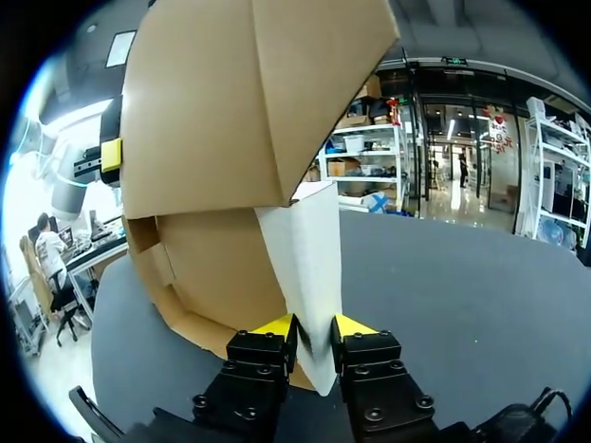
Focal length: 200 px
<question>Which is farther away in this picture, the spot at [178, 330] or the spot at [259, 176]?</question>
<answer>The spot at [178, 330].</answer>
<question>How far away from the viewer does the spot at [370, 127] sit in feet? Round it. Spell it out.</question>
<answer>Seven feet.</answer>
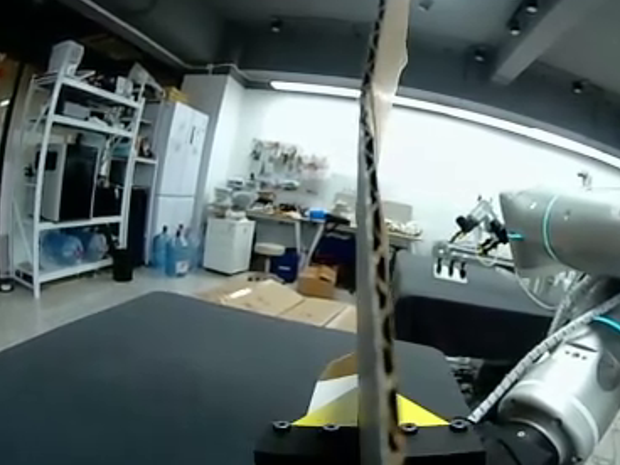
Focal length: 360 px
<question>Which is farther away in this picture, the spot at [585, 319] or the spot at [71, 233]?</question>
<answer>The spot at [71, 233].</answer>
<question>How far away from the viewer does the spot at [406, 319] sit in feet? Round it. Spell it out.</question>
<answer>Four feet.</answer>
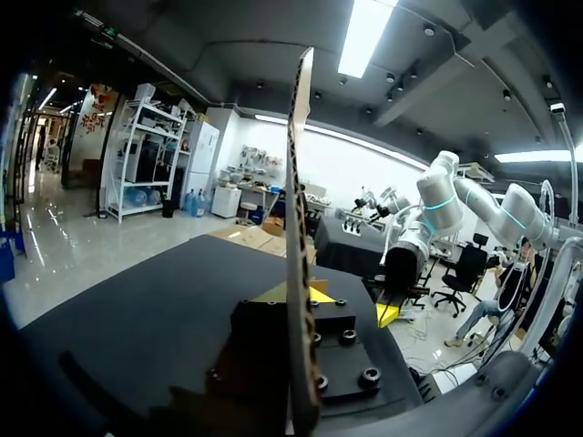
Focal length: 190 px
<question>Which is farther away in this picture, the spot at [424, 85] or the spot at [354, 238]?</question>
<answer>The spot at [424, 85].</answer>
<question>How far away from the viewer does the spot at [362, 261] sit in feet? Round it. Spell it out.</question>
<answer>Four feet.</answer>
